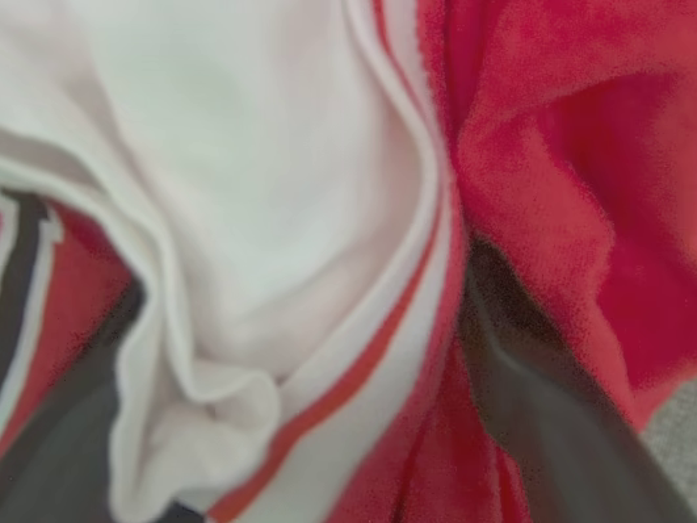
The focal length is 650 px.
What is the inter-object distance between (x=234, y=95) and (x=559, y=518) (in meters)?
0.06

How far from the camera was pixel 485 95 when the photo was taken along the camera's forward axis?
8.4 centimetres

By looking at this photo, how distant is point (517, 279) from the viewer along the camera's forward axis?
9.3 centimetres

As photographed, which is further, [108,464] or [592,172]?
[592,172]

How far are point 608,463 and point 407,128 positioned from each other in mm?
46

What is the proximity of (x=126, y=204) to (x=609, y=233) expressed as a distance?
6.6 centimetres

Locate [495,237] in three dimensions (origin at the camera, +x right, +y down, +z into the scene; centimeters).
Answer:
(2.0, -0.4, 9.2)

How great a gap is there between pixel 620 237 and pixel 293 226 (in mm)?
45

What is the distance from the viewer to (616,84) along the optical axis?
0.08m

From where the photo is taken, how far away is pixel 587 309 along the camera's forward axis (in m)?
0.09

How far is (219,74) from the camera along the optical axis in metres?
0.08

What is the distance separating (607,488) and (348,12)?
0.203ft

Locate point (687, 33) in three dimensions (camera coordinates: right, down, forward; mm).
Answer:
(42, -28, 79)

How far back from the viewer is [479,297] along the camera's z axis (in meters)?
0.09

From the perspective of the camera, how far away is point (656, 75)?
0.08 meters

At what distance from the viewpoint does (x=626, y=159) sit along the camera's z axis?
0.09m

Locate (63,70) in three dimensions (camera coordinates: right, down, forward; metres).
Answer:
(-0.039, -0.026, 0.083)

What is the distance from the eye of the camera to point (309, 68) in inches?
3.23
